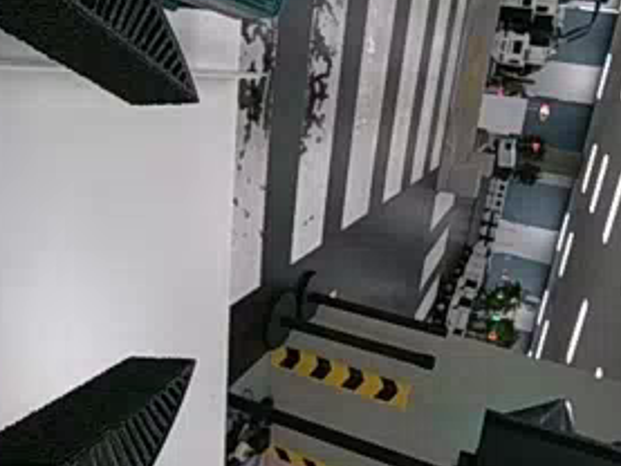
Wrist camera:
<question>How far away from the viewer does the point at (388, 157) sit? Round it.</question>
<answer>4.0 metres</answer>
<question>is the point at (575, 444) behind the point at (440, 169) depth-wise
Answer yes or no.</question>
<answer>No</answer>
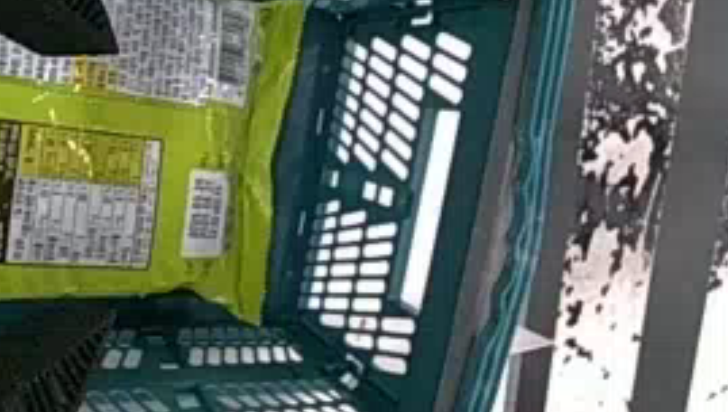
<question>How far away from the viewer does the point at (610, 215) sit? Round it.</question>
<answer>1.7 metres</answer>
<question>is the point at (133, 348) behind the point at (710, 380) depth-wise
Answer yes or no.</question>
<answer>No</answer>
